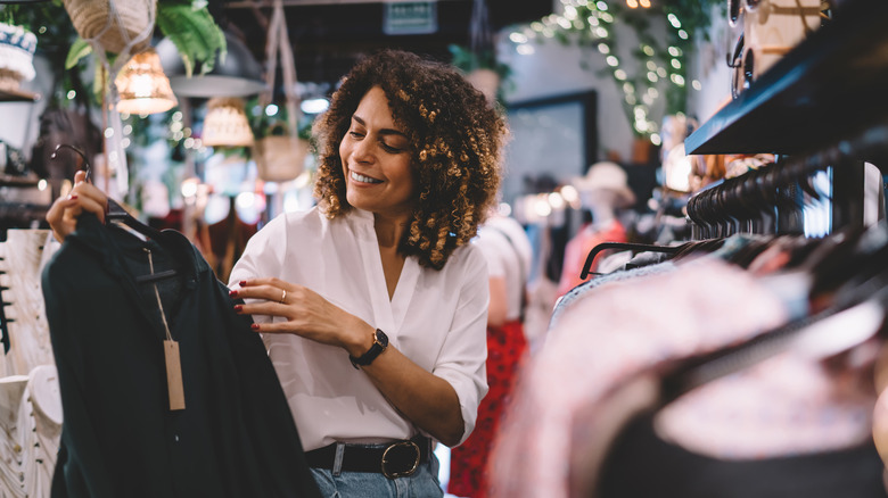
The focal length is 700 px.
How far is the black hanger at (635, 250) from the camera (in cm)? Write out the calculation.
Edges: (579, 275), (678, 248)
Real size ~ 22.2 cm
Size in the image = sqrt((678 - 579)**2 + (275 - 248)**2) = 103 px
Depth = focal length * real size / size in the image = 700 * 22.2 / 103 = 150.9 cm
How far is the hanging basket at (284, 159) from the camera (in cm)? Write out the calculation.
Edges: (253, 152), (307, 152)
Real size ~ 32.6 cm
Size in the image = 307 - 253 = 54 px
Depth = focal length * real size / size in the image = 700 * 32.6 / 54 = 422.6 cm
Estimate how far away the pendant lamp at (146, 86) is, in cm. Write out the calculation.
Edges: (135, 54), (159, 113)
Real size ~ 23.5 cm
Size in the image = sqrt((159 - 135)**2 + (113 - 54)**2) = 64 px
Depth = focal length * real size / size in the image = 700 * 23.5 / 64 = 257.0 cm
